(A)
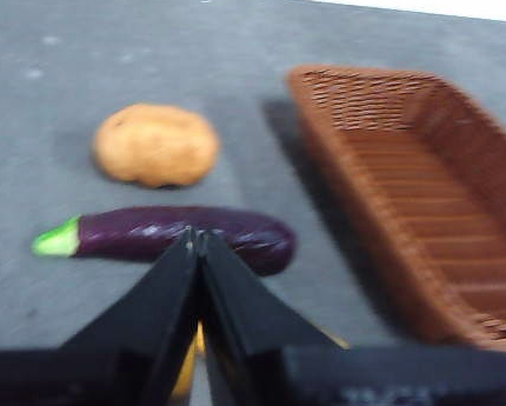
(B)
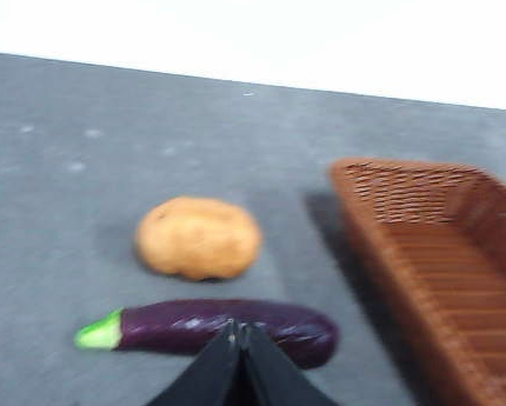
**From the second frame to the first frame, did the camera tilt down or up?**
down

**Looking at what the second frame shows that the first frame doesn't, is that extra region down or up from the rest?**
up

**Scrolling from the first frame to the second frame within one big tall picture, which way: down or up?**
up

